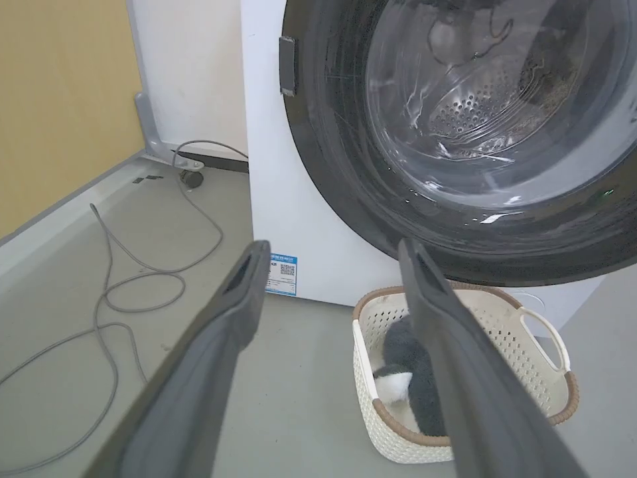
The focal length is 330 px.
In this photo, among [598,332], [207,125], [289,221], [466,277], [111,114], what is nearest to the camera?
[466,277]

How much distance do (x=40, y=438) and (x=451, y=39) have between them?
31.27 inches

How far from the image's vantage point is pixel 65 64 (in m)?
0.742

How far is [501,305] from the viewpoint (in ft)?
1.779

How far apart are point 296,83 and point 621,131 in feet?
1.339

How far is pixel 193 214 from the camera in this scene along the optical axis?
937mm

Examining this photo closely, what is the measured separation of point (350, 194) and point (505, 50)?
0.877 feet

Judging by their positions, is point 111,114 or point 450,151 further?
point 111,114

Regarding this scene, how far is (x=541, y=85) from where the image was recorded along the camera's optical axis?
1.267 ft

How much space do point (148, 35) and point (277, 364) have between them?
954 millimetres

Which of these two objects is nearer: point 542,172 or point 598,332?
point 542,172

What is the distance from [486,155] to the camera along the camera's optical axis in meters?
0.451

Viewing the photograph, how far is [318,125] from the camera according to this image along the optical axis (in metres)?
0.412

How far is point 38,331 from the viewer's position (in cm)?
62.7

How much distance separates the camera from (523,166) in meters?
0.438

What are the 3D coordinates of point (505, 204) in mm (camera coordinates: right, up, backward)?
(266, 48, -445)

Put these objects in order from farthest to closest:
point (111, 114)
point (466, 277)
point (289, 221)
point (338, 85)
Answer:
1. point (111, 114)
2. point (289, 221)
3. point (466, 277)
4. point (338, 85)

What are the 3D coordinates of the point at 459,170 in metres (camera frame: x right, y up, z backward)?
(0.207, 0.101, -0.466)

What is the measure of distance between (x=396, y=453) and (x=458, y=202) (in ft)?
1.154

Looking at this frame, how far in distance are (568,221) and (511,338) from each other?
0.226 m

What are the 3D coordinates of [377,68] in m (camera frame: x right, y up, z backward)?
(0.073, 0.213, -0.395)

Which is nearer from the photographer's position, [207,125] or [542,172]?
[542,172]

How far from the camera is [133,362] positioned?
58.9cm
